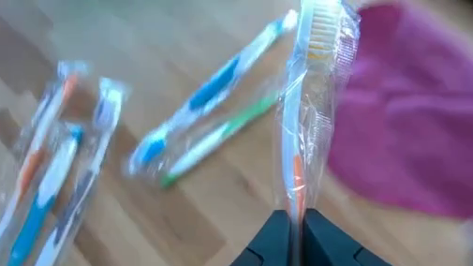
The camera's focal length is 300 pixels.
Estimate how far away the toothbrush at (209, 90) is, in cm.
27.5
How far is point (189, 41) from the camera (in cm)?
29.2
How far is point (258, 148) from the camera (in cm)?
25.6
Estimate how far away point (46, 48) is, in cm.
29.0
